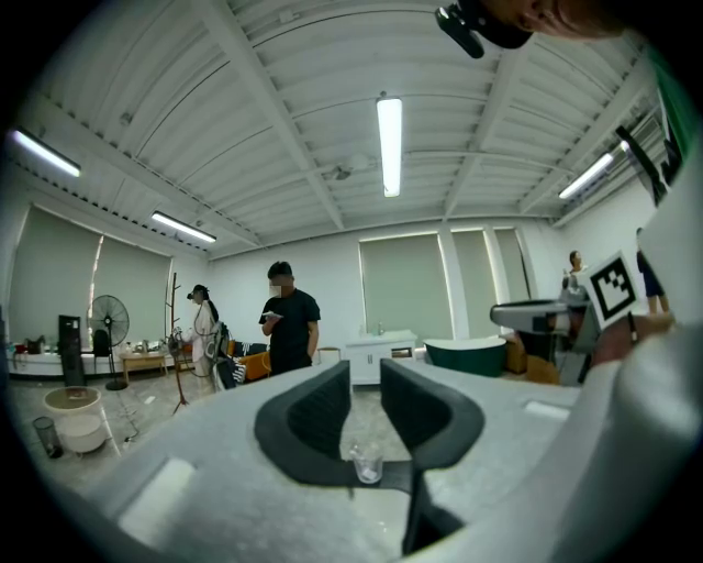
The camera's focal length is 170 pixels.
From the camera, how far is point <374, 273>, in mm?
Roughly 2850 mm.
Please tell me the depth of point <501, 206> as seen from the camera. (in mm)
Roughly 2434 mm.
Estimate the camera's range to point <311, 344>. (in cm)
Roughly 124.4 cm.
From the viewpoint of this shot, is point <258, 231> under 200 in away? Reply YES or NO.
YES.
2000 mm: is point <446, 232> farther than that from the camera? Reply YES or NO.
YES.
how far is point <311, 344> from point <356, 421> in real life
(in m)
Roughly 1.017 m.
